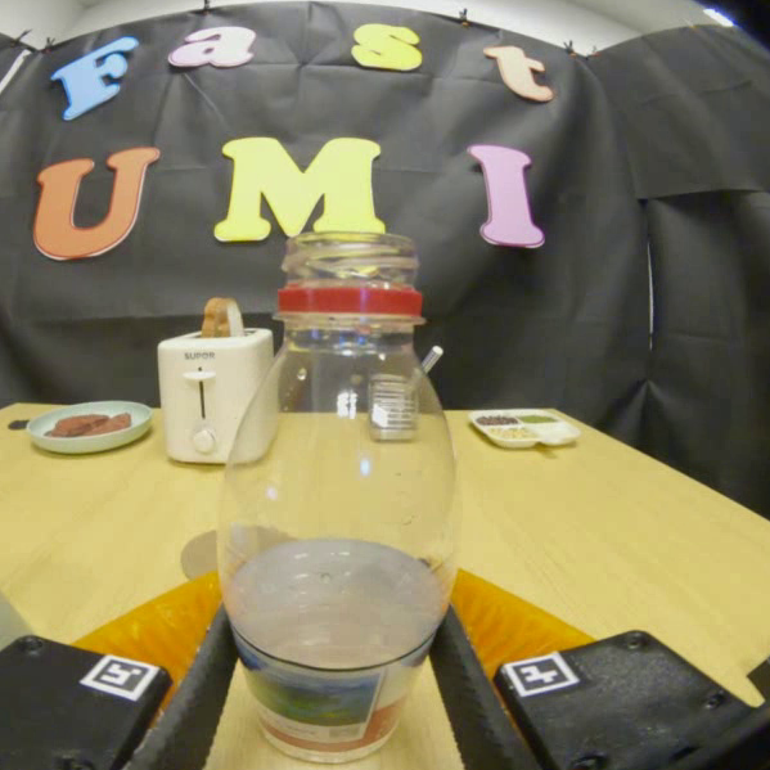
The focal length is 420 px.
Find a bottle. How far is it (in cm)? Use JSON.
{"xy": [338, 476], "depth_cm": 8.5}
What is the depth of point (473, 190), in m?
0.729
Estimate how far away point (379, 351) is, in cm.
8.9
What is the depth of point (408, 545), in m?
0.087
